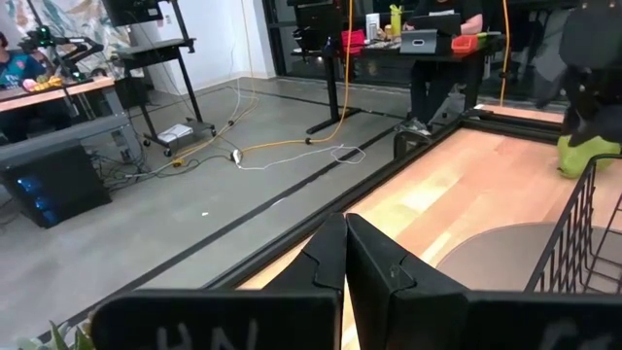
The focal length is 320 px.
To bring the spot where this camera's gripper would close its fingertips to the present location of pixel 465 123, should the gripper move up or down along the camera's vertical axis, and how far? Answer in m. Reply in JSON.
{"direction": "up", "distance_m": 0.150}

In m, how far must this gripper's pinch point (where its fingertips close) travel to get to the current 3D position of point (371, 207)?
0.44

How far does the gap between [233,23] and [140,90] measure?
2.35m

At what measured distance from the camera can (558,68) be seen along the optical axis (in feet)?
1.22

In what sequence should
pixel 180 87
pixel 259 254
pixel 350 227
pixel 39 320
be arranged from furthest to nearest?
pixel 180 87 → pixel 39 320 → pixel 259 254 → pixel 350 227

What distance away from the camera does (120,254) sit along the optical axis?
203.6cm

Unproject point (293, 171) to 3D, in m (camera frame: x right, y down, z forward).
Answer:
(-0.167, -0.052, 2.692)

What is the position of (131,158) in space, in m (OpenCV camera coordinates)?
(-1.839, -0.189, 3.158)

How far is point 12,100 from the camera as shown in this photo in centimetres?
219.4

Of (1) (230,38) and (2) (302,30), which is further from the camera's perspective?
(1) (230,38)

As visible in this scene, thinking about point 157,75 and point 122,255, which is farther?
point 157,75

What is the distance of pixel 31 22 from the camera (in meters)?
3.07

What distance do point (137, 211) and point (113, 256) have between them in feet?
1.72

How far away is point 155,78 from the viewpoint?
5024mm

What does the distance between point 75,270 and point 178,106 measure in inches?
129.09

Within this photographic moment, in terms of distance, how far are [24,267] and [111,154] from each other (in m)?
1.59

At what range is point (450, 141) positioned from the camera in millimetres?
712

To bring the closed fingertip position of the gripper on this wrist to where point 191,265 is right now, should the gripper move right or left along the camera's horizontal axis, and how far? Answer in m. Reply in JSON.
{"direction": "left", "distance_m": 0.726}

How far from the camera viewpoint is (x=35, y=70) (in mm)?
2513

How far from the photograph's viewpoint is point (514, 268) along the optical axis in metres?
0.38

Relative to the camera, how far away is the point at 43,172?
2437 mm

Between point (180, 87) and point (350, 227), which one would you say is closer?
point (350, 227)

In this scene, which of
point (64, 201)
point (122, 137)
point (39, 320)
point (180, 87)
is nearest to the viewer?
point (39, 320)

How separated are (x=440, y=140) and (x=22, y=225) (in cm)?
330.4

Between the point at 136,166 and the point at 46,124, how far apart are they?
2.647ft

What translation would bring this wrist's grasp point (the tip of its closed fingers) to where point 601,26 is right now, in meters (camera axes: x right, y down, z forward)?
(0.279, -0.171, 0.204)

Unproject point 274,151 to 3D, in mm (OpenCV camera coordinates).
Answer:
(-388, -263, 3137)
